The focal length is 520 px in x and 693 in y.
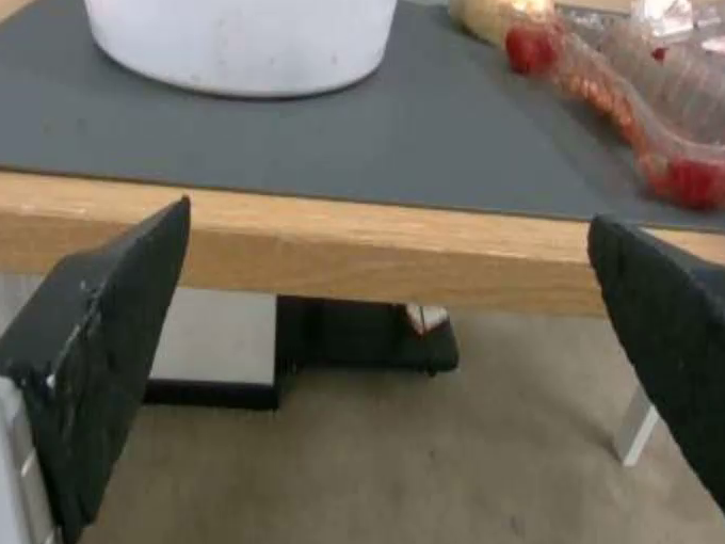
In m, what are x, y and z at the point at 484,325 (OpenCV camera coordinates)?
(0.347, 0.112, 1.506)

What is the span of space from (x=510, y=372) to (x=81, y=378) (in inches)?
55.27

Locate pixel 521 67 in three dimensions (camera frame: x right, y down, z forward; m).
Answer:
(0.112, -0.109, 0.363)

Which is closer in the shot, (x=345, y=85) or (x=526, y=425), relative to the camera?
(x=345, y=85)

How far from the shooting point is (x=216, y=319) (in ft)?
3.732

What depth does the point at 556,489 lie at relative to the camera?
1.184m

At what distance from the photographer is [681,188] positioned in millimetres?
247

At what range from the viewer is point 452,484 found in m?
1.146

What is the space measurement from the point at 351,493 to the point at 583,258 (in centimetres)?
94.9

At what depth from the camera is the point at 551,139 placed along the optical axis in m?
0.296

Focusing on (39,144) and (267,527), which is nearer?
(39,144)

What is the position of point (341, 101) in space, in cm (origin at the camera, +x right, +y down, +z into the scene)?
(-1.2, -7.3, 29.0)

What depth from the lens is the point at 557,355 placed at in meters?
1.482

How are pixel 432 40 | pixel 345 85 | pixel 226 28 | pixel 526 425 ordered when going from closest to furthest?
1. pixel 226 28
2. pixel 345 85
3. pixel 432 40
4. pixel 526 425

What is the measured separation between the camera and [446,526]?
1.081 m

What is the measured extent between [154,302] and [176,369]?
3.721 feet

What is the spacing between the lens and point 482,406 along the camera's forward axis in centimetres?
130.8

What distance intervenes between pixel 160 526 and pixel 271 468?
0.229m

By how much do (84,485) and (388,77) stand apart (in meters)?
0.280

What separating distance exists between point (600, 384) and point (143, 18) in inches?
56.72

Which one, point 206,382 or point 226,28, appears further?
point 206,382

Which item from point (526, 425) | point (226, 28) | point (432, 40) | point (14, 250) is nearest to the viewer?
point (14, 250)

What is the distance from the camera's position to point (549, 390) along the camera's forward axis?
138.7 cm
